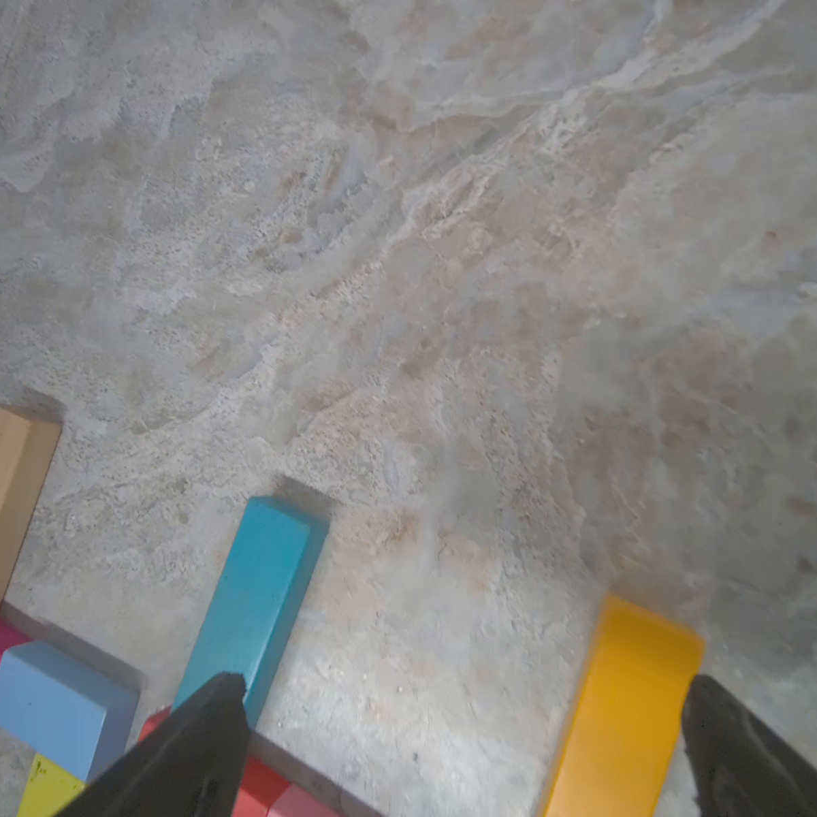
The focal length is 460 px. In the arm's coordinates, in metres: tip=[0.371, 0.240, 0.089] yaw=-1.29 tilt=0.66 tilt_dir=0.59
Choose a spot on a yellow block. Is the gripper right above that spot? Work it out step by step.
Yellow block: pixel (643, 662)
Where the gripper would land: (508, 616)
Gap right in the picture ≈ 0.043 m
Gap up in the picture ≈ -0.008 m
Picture right, in the arm's axes = (cos(yaw), sin(yaw)) = (cos(-1.29), sin(-1.29)) = (0.277, -0.961)
Picture up, in the arm's axes = (-sin(yaw), cos(yaw)) = (0.961, 0.277)
Move = gap right * picture right + gap up * picture up = 0.043 * (0.277, -0.961) + (-0.008) * (0.961, 0.277) = (0.004, -0.044) m
Goal = tip + move = (0.371, 0.240) + (0.004, -0.044) = (0.375, 0.196) m
Distance to move = sqrt(0.004^2 + (-0.044)^2) = 0.044 m
Lined up (within 0.02 m)? 0.044 >= 0.02, so no
